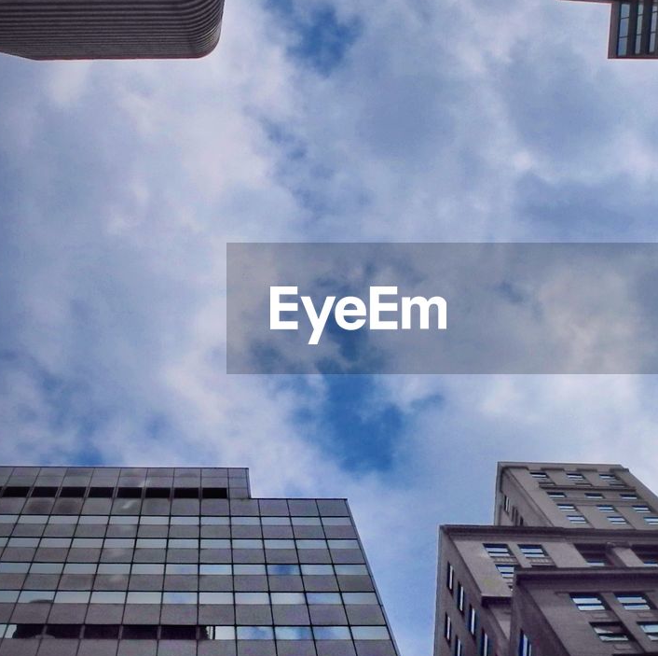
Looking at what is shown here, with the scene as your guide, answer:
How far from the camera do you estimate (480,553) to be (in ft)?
257

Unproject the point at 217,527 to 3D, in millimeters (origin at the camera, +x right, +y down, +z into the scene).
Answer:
(-6045, 10989, 53170)

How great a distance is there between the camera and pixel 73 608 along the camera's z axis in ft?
148

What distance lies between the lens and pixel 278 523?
5378 cm

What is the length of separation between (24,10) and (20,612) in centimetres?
4063

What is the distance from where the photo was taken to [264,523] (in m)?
53.7

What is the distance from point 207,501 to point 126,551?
7018 millimetres

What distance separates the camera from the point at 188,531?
52731mm

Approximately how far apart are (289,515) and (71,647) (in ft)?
51.5

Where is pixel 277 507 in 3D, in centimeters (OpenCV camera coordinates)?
(-293, 1043, 5594)

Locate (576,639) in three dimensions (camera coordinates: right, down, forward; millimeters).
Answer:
(14225, 17836, 53658)

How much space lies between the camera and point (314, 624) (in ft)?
145

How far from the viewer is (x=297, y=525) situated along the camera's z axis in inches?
2110

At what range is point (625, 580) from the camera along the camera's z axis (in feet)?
200

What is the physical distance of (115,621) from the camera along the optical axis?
44.1 meters
